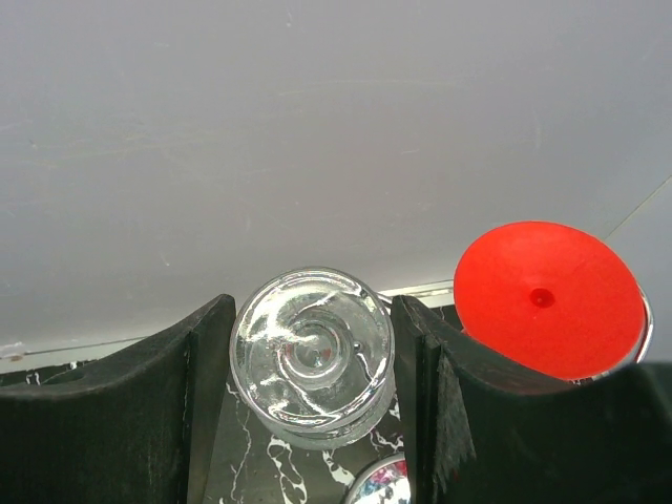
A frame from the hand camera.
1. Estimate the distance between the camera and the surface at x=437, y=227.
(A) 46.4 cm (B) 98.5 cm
(A) 46.4 cm
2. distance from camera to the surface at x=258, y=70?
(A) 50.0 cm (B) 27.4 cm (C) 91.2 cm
(B) 27.4 cm
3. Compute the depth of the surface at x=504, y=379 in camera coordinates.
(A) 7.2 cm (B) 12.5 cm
(A) 7.2 cm
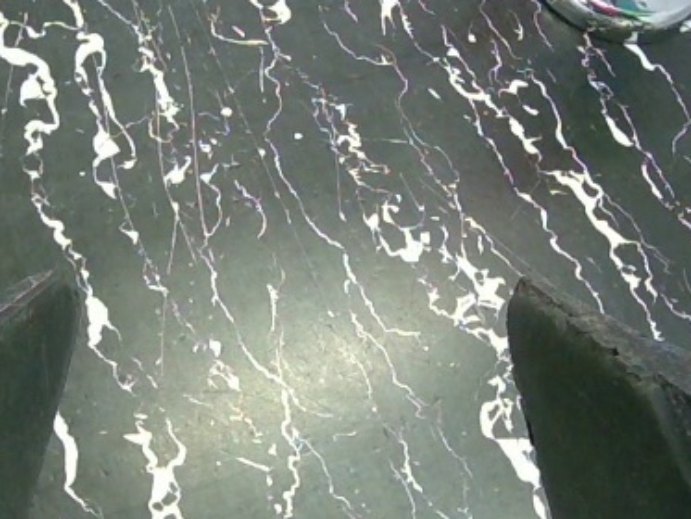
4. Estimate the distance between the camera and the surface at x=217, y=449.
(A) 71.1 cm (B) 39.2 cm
(B) 39.2 cm
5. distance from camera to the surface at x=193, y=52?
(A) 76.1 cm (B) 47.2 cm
(B) 47.2 cm
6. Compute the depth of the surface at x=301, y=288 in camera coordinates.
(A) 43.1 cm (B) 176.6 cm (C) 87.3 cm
(A) 43.1 cm
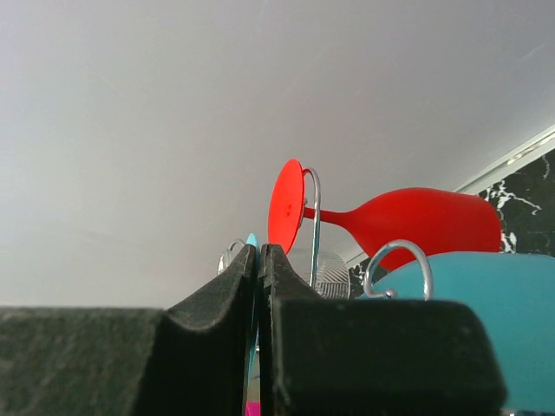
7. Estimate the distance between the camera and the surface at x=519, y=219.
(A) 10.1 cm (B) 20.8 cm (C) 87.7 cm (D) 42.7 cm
(D) 42.7 cm
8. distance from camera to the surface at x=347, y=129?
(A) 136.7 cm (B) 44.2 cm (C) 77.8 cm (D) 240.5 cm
(B) 44.2 cm
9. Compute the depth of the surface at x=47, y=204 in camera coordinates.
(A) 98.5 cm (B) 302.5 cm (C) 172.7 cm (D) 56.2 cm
(D) 56.2 cm
